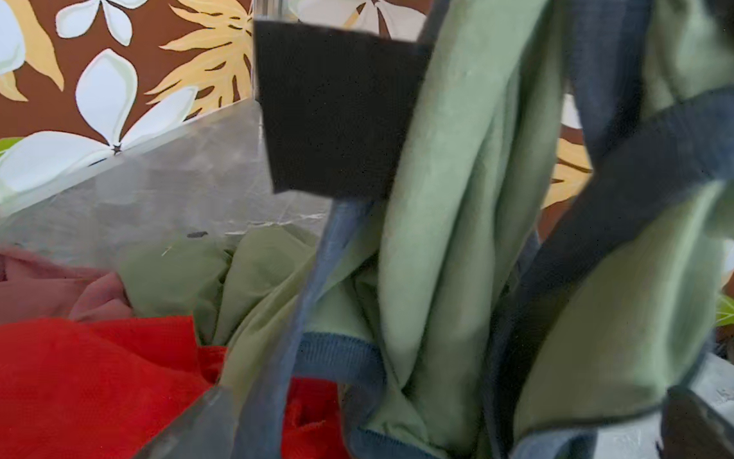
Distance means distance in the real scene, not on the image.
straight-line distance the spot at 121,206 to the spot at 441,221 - 47 centimeters.
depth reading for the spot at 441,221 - 10 centimeters.
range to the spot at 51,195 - 49 centimeters.
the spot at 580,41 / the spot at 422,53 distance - 3 centimeters.
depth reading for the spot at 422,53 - 8 centimeters.
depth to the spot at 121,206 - 49 centimeters.
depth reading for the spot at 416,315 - 12 centimeters.
